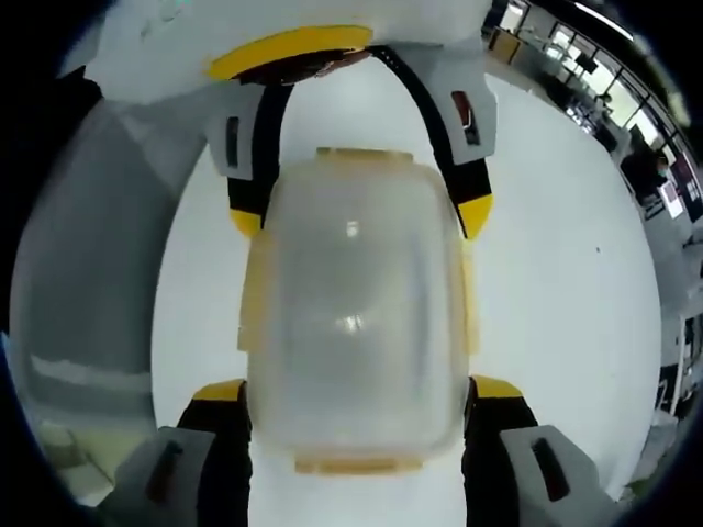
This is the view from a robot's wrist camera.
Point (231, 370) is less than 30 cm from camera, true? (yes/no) yes
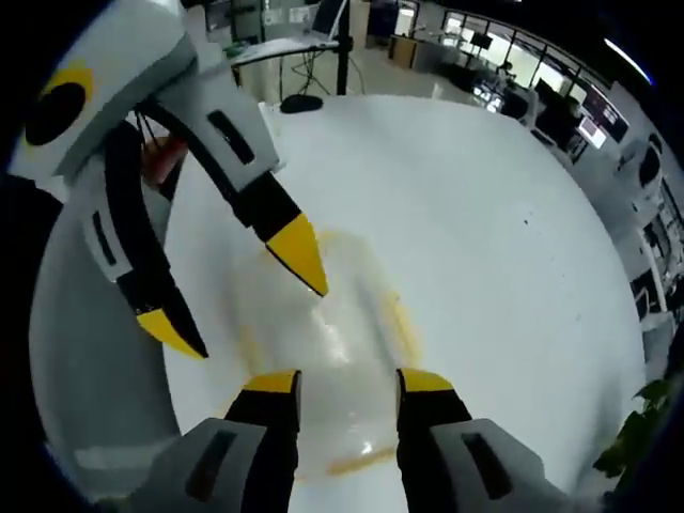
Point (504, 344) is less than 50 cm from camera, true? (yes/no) yes
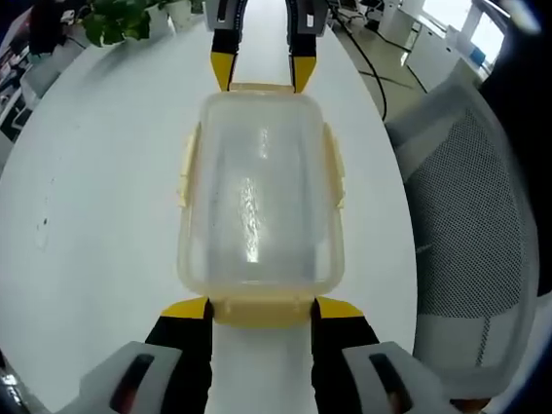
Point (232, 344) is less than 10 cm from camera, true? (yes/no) no
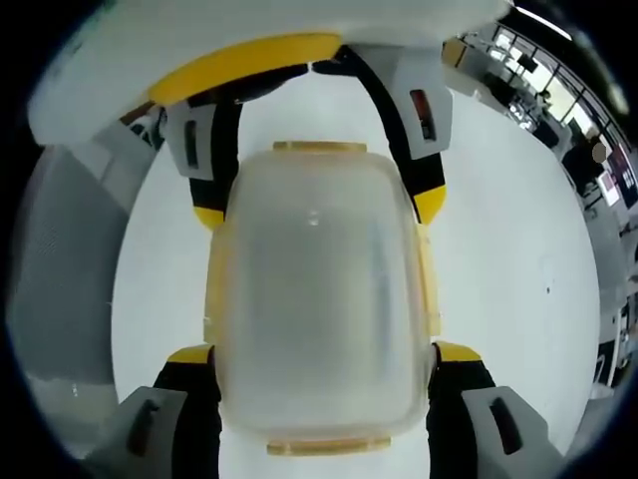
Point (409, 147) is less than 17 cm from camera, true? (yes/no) yes
